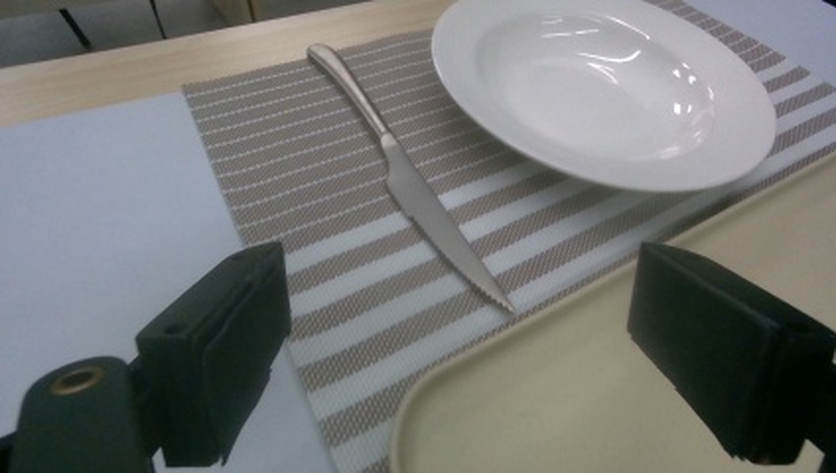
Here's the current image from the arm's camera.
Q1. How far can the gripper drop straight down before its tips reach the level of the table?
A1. about 3.2 inches

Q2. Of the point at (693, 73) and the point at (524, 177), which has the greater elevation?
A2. the point at (693, 73)

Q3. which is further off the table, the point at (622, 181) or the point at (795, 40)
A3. the point at (622, 181)

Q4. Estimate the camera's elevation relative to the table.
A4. about 7.0 inches

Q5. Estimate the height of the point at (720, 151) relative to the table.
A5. about 1.0 inches

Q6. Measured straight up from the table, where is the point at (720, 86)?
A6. about 1.1 inches

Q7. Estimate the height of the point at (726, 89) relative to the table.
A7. about 1.1 inches

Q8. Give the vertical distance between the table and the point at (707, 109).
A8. about 0.9 inches

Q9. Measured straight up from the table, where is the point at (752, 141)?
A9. about 1.3 inches

